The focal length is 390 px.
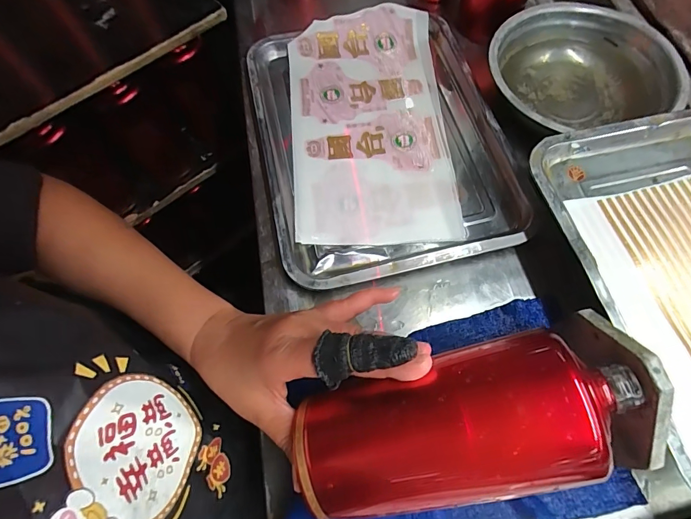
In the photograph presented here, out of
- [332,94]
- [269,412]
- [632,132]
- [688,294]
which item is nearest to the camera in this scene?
[269,412]

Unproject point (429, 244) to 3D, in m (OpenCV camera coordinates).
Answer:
(0.083, -0.015, 0.382)

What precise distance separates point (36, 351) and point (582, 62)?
58.4cm

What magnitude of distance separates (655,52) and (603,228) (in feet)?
0.823

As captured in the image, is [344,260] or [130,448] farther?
[344,260]

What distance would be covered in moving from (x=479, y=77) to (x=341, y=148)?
211 mm

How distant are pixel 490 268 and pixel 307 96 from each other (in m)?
0.291

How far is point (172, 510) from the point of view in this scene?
0.252m

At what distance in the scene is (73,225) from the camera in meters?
0.321

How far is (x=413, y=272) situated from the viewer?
0.370 metres

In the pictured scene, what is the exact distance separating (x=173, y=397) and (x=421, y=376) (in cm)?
16.6

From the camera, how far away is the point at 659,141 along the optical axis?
1.176 feet

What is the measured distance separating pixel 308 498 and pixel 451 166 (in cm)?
33.2

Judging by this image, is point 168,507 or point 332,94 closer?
point 168,507

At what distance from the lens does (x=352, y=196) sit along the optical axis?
40.5cm

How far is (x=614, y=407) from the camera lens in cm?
21.8

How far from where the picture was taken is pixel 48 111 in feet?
1.479

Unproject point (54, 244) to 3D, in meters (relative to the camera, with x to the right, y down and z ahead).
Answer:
(-0.222, -0.012, 0.311)

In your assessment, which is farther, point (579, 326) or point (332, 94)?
point (332, 94)

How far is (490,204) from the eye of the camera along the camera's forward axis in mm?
396

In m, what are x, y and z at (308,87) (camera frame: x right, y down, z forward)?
(-0.044, -0.211, 0.474)

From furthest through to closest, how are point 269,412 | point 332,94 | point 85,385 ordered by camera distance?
1. point 332,94
2. point 269,412
3. point 85,385

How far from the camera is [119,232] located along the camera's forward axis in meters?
0.331
